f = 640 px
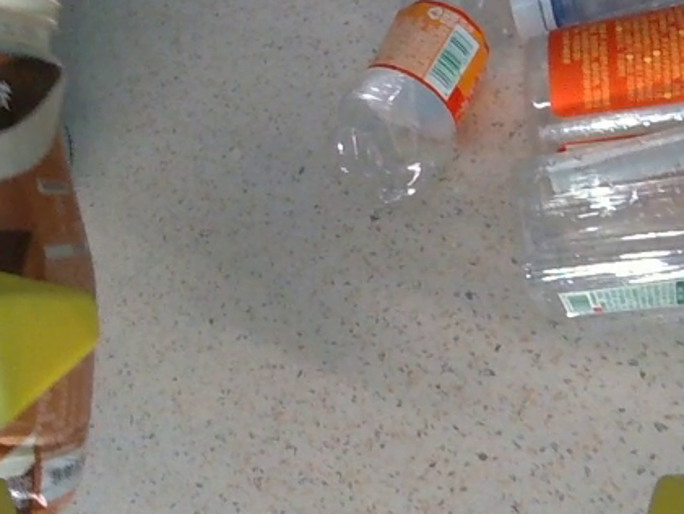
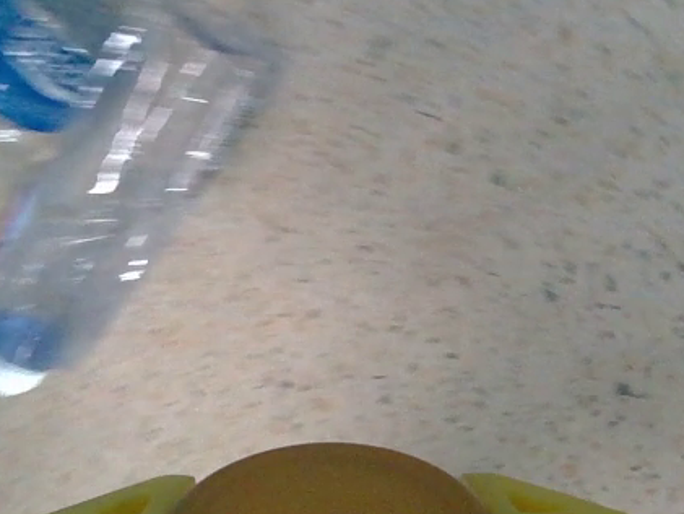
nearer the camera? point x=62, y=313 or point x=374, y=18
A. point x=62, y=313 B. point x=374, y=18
B. point x=374, y=18
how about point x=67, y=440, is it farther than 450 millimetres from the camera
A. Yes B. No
B. No
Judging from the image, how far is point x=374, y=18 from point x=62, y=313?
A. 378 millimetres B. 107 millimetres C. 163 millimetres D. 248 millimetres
C. 163 millimetres
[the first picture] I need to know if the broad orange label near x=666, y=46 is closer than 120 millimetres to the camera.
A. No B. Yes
A. No
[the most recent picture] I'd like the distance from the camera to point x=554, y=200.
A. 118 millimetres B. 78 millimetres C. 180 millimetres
C. 180 millimetres
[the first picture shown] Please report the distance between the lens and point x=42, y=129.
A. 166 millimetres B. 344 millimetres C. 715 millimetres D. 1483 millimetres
A. 166 millimetres
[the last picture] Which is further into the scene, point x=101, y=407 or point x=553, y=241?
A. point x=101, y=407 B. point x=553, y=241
A. point x=101, y=407
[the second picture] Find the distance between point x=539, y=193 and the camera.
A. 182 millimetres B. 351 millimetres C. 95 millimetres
A. 182 millimetres
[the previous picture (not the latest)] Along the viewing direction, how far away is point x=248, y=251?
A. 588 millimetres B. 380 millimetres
B. 380 millimetres
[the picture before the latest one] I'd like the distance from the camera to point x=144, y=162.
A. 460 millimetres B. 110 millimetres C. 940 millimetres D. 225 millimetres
A. 460 millimetres
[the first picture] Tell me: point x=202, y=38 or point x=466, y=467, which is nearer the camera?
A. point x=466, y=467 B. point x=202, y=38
A. point x=466, y=467
